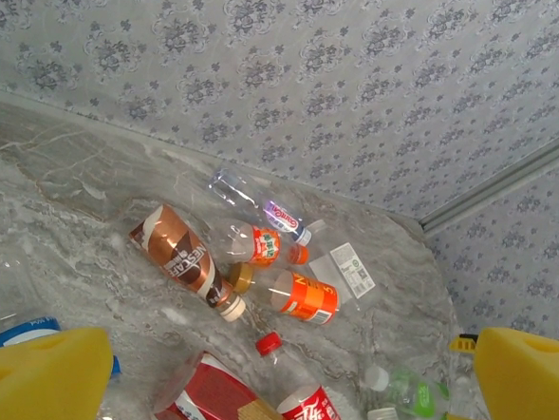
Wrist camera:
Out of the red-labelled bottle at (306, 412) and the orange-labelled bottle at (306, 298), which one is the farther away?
orange-labelled bottle
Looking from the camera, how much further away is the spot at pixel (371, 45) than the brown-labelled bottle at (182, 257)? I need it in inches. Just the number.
3.2
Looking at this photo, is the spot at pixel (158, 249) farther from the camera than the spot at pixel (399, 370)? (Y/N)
N
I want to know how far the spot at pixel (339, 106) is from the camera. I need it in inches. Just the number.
23.3
